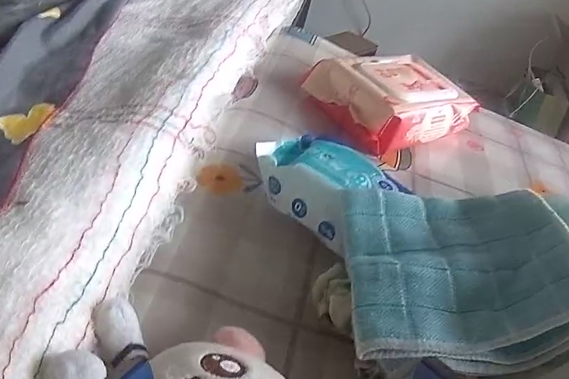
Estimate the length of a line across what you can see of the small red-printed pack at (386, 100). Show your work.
Physical size: about 13.6 cm
Opposite edges: (332, 59), (436, 138)
Size in the image = sqrt((436 - 332)^2 + (138 - 59)^2) = 131 px
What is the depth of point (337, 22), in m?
1.915
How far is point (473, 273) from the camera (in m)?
0.291
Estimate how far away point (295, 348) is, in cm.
31.3
